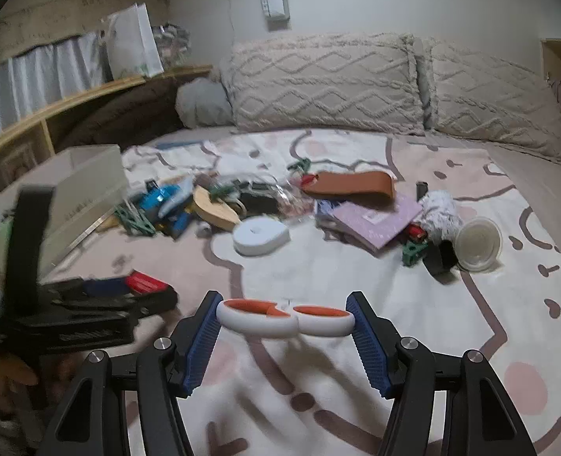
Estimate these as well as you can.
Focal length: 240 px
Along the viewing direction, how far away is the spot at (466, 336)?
12.2cm
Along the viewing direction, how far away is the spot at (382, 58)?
58.6cm
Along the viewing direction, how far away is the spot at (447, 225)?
18.6cm
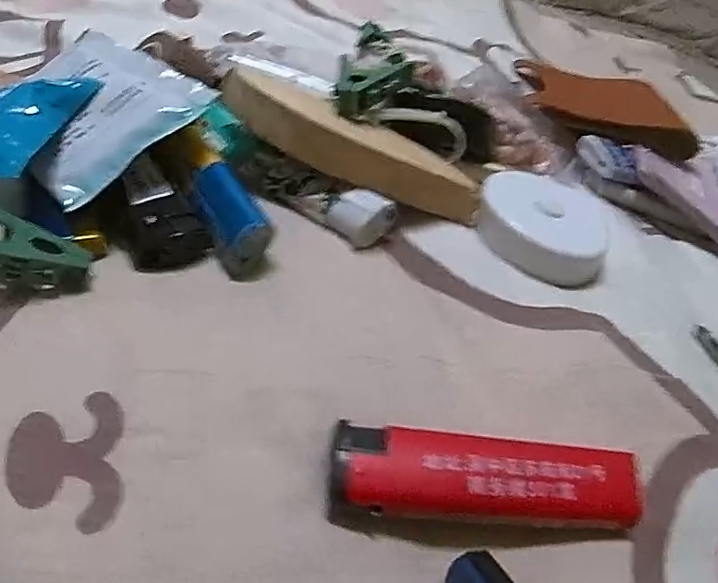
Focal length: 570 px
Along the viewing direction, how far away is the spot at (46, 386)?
12.0cm
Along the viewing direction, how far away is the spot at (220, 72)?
21.8cm
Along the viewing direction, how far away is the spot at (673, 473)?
13.7cm
